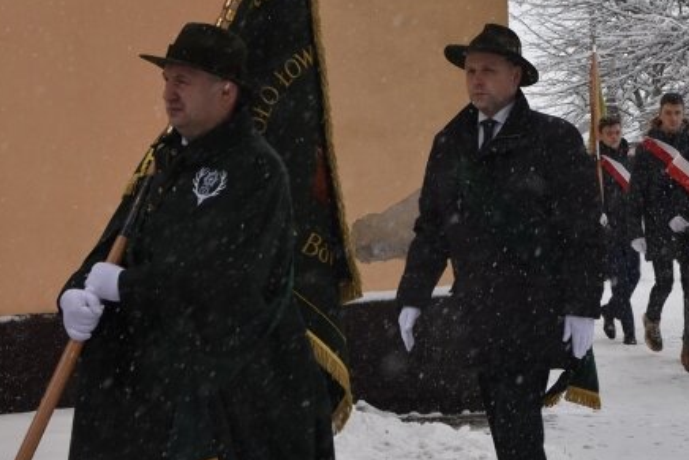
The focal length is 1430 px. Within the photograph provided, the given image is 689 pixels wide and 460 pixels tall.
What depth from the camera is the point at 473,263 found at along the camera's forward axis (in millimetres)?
5413

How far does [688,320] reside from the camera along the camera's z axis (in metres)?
10.9

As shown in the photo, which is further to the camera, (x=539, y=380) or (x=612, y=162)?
(x=612, y=162)

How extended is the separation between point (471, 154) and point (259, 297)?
6.34 ft

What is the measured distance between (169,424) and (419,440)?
3.77m

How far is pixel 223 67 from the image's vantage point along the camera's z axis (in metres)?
3.84

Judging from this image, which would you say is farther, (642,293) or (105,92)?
(642,293)

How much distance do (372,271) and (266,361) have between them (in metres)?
4.85

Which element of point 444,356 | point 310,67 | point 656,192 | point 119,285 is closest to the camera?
point 119,285

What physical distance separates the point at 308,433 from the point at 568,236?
1737mm

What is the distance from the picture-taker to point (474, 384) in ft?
28.1

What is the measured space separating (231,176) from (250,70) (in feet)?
4.46

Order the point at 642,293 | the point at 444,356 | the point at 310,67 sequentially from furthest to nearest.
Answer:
the point at 642,293 > the point at 444,356 > the point at 310,67

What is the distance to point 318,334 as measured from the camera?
4.79 meters

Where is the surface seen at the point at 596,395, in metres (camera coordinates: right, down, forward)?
(0.97, 0.64, 5.48)

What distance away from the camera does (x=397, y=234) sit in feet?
28.5

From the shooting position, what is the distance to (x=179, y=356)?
3.69 m

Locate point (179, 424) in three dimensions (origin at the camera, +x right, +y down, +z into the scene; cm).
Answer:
(-41, 49, 360)

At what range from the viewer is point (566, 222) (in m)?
5.29

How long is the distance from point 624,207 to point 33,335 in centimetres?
649

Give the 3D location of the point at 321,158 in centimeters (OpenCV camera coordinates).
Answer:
(-8, -25, 515)

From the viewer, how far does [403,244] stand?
28.5ft

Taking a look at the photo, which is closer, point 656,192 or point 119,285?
point 119,285
